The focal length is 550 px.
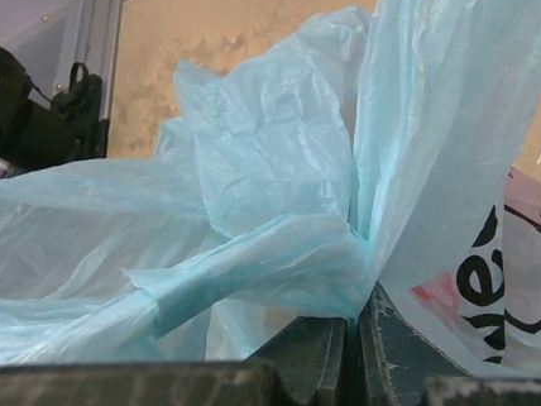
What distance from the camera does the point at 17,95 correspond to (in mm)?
517

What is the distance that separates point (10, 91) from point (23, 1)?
1.098 feet

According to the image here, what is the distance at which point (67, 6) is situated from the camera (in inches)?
30.29

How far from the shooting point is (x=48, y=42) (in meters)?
0.761

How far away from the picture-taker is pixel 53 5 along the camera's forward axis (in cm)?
78.9

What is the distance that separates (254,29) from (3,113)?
229mm

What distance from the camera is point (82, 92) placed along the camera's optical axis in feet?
2.062

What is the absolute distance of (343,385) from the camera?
7.3 cm

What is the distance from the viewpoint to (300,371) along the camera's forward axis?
0.081 metres

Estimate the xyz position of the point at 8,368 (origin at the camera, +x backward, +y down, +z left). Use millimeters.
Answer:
(-37, 10, 16)

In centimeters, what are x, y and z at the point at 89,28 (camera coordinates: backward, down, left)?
(-71.3, -21.5, 21.9)

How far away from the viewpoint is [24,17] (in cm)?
80.1

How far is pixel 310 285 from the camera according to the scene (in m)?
0.113

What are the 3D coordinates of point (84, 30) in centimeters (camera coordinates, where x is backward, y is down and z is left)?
(-71.6, -21.2, 22.5)

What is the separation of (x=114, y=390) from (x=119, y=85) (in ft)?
2.040
